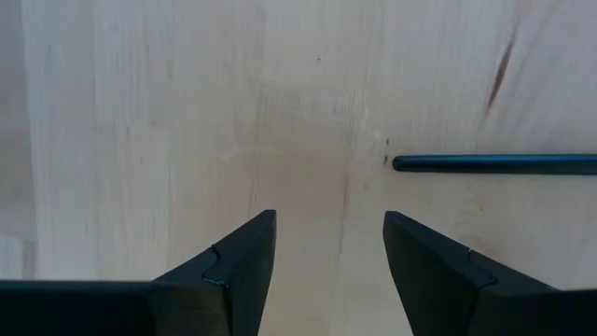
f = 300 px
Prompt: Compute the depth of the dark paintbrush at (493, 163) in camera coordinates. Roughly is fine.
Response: About 120 millimeters

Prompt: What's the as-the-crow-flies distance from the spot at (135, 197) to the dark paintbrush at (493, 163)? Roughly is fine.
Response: About 175 millimeters

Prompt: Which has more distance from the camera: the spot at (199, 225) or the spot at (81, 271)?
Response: The spot at (81, 271)

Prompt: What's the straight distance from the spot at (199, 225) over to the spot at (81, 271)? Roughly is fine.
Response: About 92 millimeters

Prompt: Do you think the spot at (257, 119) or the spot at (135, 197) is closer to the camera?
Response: The spot at (257, 119)

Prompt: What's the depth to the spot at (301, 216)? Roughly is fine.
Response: About 145 millimeters

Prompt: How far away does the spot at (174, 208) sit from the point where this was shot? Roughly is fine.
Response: About 161 millimeters

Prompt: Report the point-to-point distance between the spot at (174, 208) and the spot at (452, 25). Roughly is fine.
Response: About 155 millimeters

